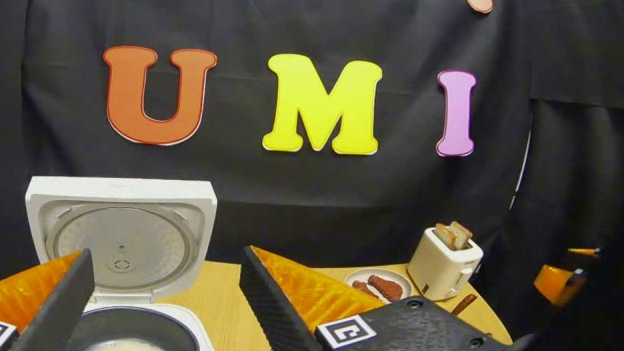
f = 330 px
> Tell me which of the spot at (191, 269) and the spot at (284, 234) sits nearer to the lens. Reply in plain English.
The spot at (191, 269) sits closer.
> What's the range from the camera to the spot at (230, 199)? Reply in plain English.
Close to 83.4 cm.
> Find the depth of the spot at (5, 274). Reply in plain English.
55.9 cm from the camera.
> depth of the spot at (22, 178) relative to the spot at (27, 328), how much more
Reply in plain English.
I'd say 55.0 cm.
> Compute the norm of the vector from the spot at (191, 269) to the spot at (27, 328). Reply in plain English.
Close to 37.5 cm.
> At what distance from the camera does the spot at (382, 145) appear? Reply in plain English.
It's roughly 91.4 cm from the lens.
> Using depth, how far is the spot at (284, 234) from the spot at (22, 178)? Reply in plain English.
Close to 76.9 cm.
